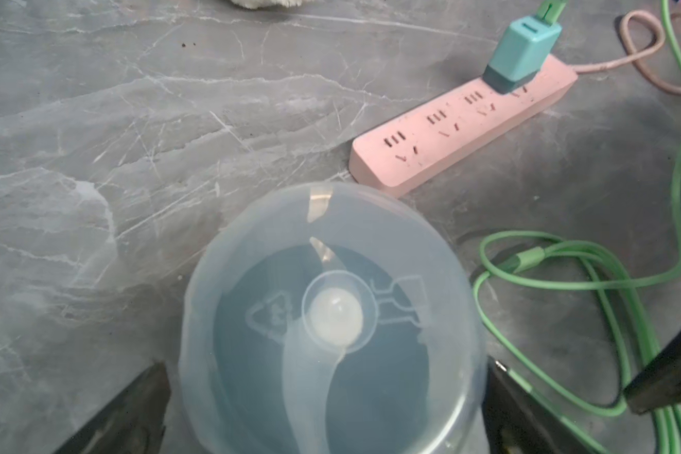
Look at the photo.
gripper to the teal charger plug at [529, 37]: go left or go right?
Right.
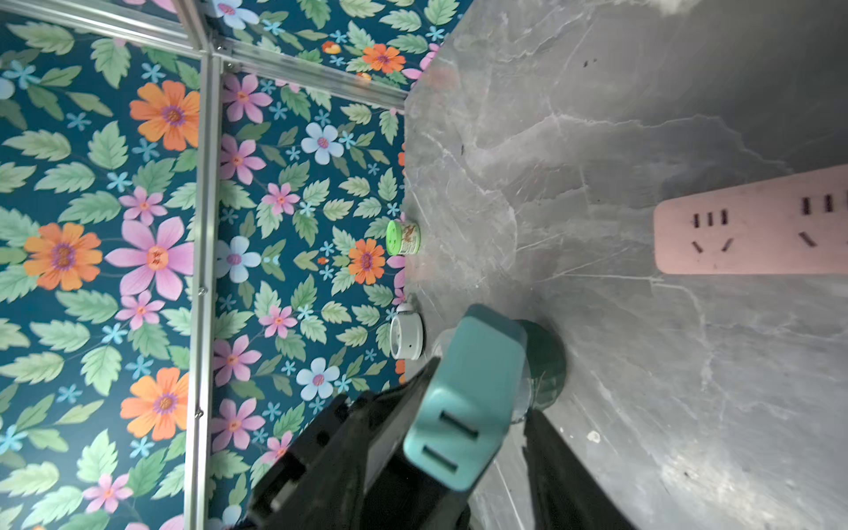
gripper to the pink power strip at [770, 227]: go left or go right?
Right.
